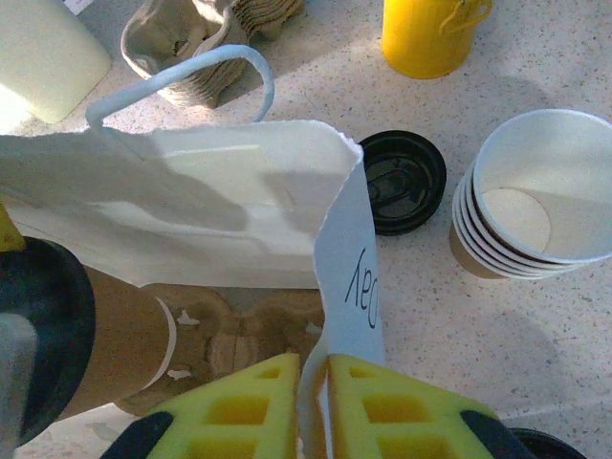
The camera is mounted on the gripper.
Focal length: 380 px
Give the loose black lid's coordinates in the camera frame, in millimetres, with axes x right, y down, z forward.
84, -44, 331

